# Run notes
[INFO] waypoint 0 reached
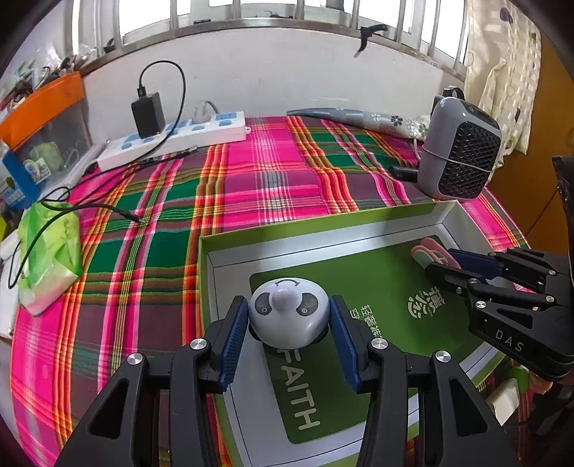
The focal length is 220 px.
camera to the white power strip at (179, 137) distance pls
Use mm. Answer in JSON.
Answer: {"answer_mm": 262}
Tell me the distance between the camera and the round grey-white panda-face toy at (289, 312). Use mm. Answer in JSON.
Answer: {"answer_mm": 107}
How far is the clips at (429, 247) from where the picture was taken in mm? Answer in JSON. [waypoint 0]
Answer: {"answer_mm": 161}
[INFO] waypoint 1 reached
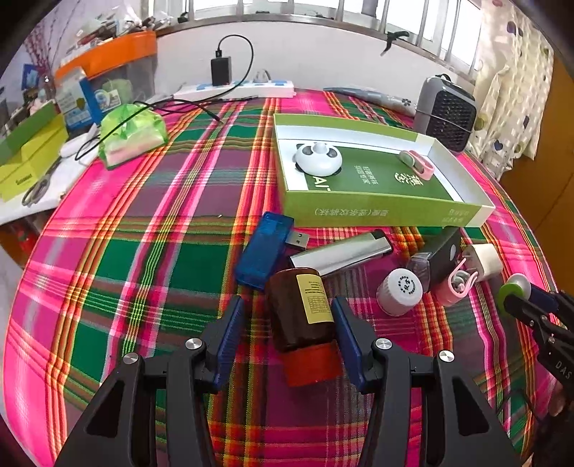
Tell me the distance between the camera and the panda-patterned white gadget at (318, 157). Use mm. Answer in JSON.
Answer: {"answer_mm": 194}
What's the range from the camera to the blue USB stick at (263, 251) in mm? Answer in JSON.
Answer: {"answer_mm": 132}
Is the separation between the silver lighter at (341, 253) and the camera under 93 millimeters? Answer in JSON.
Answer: {"answer": false}
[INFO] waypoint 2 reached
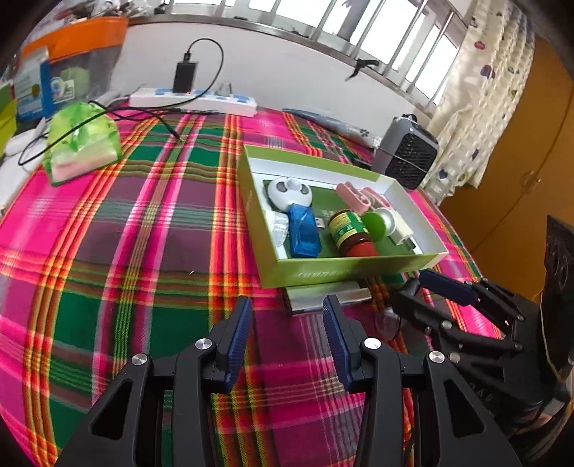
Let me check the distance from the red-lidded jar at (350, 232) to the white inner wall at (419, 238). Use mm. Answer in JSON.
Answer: {"answer_mm": 160}
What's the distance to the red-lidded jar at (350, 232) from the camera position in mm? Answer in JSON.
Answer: {"answer_mm": 182}
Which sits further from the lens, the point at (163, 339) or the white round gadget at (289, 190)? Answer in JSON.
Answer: {"answer": "white round gadget at (289, 190)"}
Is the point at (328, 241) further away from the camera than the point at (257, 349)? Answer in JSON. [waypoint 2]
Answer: {"answer": true}
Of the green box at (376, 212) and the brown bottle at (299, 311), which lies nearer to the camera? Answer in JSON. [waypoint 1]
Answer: {"answer": "brown bottle"}
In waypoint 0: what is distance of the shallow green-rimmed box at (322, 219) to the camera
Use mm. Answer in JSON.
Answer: {"answer_mm": 148}
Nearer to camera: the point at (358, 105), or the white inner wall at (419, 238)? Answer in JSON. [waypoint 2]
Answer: {"answer": "white inner wall at (419, 238)"}
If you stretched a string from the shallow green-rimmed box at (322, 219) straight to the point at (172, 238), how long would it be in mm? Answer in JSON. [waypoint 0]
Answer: {"answer_mm": 127}
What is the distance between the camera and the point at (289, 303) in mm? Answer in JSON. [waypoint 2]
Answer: {"answer_mm": 150}
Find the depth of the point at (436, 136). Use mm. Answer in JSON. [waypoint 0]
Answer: {"answer_mm": 176}
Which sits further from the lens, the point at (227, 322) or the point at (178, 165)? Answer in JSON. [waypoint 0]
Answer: {"answer": "point at (178, 165)"}
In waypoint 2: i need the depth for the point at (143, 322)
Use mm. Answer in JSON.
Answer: {"answer_mm": 107}
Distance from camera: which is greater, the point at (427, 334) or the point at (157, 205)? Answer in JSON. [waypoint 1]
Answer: {"answer": "point at (157, 205)"}
